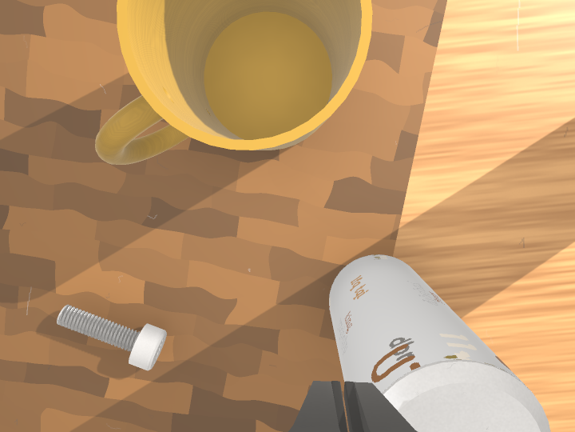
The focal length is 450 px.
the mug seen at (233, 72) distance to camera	0.23 m
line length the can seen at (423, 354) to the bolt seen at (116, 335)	0.18 m
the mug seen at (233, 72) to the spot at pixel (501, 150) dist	0.15 m
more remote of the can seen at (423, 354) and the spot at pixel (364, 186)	The spot at pixel (364, 186)
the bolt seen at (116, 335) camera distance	0.24 m
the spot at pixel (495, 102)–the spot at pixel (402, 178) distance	0.06 m
